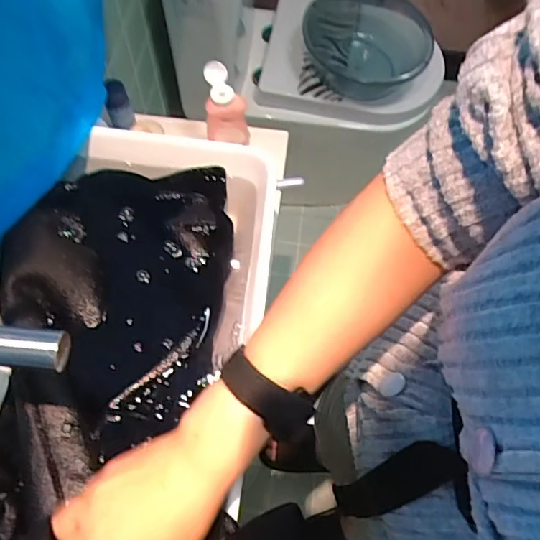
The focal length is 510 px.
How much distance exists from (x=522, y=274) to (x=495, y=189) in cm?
6.2

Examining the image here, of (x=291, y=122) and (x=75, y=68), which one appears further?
(x=291, y=122)

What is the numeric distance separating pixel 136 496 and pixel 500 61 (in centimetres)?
32.7

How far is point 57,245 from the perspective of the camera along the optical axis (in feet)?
1.659

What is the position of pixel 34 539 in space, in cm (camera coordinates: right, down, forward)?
(-16.5, 18.9, 36.2)

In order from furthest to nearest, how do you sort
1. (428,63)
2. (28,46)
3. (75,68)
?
(428,63) → (75,68) → (28,46)

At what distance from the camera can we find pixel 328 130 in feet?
4.037

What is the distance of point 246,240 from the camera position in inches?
23.11

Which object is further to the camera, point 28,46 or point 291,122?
point 291,122

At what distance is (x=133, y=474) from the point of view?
0.346 metres

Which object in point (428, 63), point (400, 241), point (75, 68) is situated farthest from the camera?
point (428, 63)

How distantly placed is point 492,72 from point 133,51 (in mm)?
1088

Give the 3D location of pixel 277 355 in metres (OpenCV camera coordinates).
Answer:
(0.005, 0.054, 0.323)

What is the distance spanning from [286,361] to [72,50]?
0.420 meters

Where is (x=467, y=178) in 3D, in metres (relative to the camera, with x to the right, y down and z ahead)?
(0.102, -0.047, 0.265)

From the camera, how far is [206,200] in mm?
559

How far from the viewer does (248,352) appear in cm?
34.0

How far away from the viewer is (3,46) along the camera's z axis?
0.448 metres

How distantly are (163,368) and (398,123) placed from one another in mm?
910

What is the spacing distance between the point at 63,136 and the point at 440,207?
16.14 inches

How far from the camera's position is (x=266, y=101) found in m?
1.175

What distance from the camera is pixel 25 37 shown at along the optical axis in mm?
471

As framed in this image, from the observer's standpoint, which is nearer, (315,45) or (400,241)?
(400,241)
